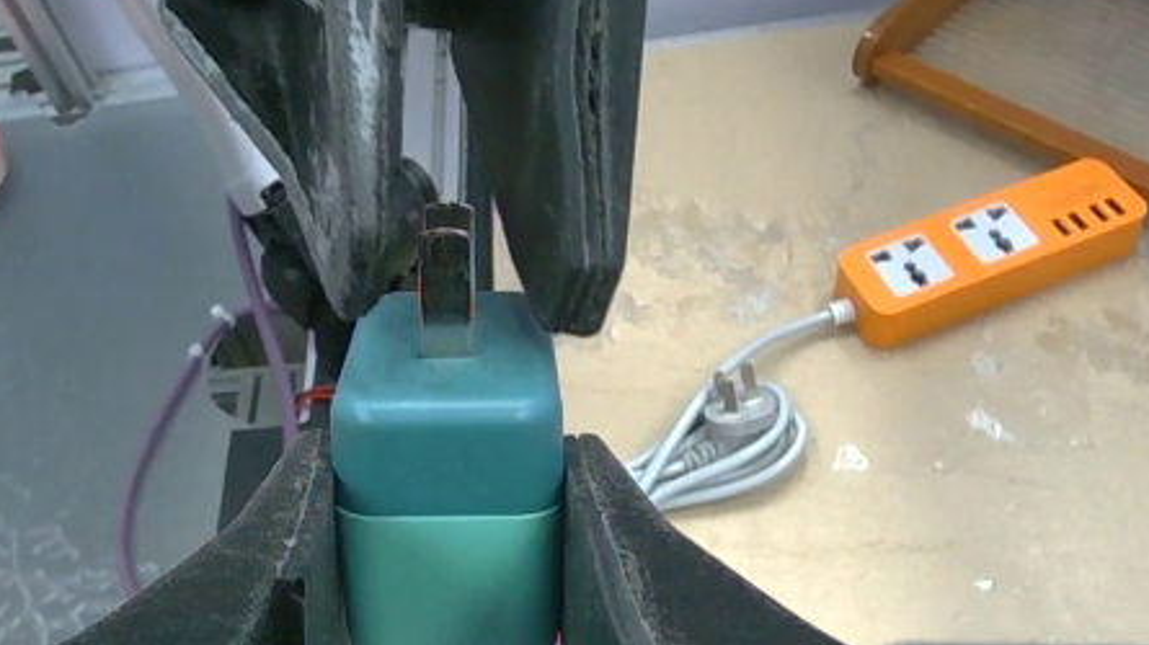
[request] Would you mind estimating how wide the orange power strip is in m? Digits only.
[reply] 0.056
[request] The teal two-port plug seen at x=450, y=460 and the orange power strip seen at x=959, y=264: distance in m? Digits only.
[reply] 0.522
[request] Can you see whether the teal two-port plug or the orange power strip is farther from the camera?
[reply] orange power strip
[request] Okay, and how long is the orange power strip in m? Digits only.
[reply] 0.161
